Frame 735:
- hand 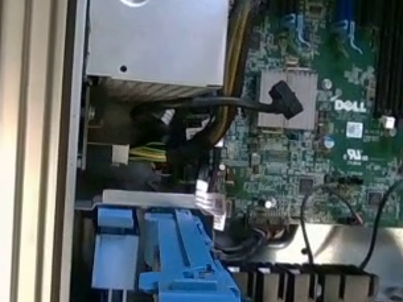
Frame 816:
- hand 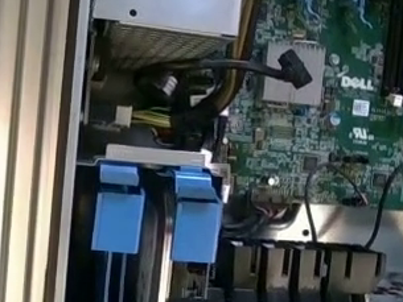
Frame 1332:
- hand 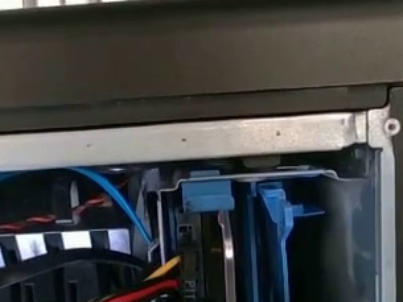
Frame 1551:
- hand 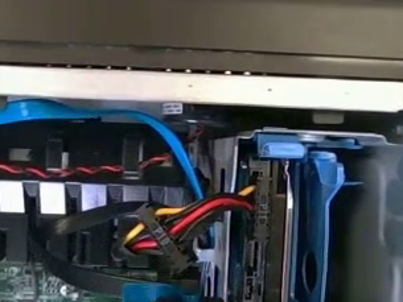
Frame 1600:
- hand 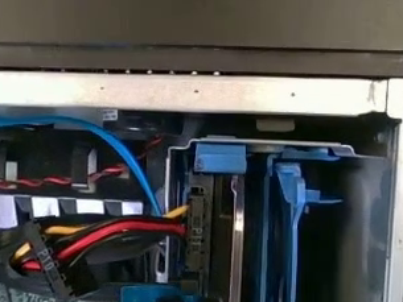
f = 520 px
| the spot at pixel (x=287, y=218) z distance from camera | 20.0 cm |
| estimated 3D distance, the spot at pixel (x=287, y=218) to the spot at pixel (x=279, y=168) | 2.2 cm |
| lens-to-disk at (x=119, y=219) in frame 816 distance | 22.8 cm |
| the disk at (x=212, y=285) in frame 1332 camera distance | 18.1 cm |
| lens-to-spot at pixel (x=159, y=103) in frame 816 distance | 36.2 cm |
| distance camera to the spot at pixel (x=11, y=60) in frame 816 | 36.5 cm |
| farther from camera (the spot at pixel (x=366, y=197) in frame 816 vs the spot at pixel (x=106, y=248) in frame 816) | The spot at pixel (x=366, y=197) in frame 816 |
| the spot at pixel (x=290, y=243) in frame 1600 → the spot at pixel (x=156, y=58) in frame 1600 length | 8.9 cm |
